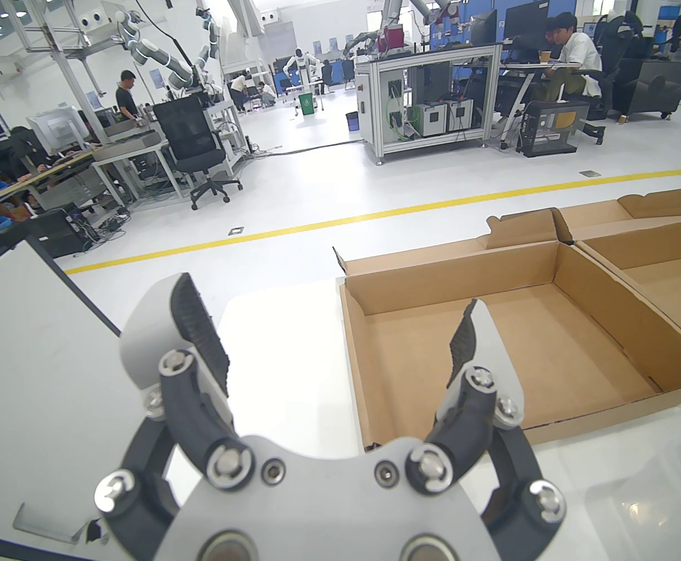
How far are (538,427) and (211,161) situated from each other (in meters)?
3.26

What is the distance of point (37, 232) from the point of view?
233.2 centimetres

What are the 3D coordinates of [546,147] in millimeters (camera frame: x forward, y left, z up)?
(2525, -1957, 1272)

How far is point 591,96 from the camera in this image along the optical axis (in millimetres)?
2444

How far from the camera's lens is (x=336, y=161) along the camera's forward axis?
10.574 ft

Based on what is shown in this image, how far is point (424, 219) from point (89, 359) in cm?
194.3

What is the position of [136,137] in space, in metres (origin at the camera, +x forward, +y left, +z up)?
(2.979, 2.420, 1.711)

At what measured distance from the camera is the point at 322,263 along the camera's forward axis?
68.26 inches

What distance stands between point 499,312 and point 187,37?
5306 mm

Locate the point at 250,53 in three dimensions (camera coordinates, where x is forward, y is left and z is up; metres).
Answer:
(5.263, 1.835, 4.660)

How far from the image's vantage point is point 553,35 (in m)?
2.33

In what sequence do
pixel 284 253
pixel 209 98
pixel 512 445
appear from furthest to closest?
pixel 209 98 → pixel 284 253 → pixel 512 445

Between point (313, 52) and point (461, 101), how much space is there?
4131 millimetres

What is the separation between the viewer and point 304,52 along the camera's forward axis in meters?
5.25

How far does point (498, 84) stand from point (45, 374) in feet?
12.40

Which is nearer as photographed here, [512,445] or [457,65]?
[512,445]

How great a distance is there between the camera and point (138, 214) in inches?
116.67

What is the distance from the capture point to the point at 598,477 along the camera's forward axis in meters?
0.21

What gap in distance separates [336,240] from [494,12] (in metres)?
2.79

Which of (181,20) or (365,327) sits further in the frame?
(181,20)

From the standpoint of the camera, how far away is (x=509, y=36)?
240.3 centimetres

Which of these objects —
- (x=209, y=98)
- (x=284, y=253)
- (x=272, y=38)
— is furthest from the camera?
(x=272, y=38)

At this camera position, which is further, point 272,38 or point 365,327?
point 272,38
